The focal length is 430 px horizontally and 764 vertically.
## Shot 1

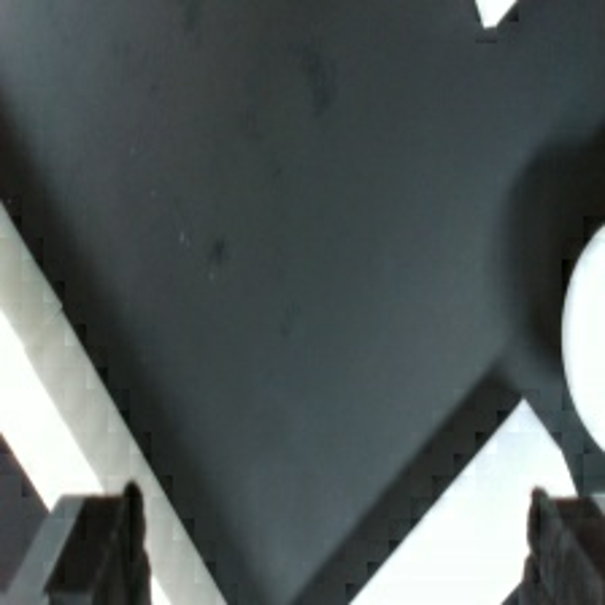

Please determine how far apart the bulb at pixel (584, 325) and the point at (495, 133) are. 2 inches
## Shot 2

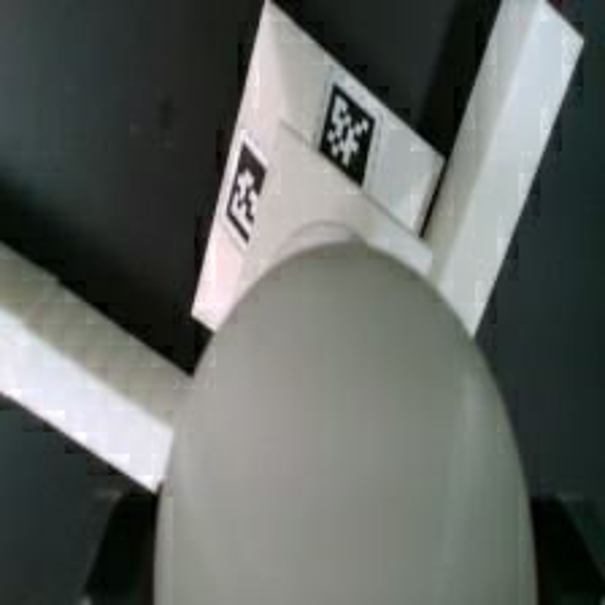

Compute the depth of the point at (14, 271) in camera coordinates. 7 inches
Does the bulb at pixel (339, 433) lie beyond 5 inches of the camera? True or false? False
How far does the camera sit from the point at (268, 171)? 5 inches
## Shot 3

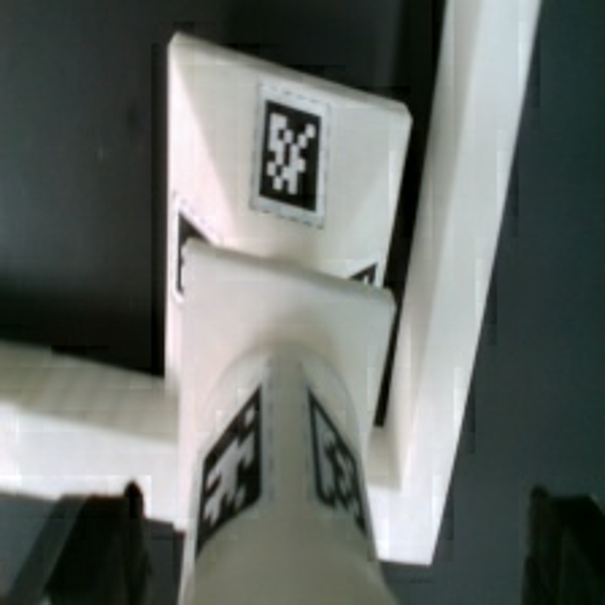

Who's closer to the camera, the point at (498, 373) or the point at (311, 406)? The point at (311, 406)
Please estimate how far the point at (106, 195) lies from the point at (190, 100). 2 inches
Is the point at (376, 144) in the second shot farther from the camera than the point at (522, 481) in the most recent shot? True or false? False
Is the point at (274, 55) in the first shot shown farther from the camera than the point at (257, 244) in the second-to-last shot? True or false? True
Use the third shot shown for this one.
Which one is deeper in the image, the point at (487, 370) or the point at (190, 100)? The point at (487, 370)
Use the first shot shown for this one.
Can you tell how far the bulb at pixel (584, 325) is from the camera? 7 inches
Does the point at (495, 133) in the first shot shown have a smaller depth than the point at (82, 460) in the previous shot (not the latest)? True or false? True
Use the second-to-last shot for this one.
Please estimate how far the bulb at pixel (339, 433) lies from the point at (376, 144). 5 inches
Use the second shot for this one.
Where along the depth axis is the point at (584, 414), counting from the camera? 9 inches
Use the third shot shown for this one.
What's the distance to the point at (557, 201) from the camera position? 8 inches
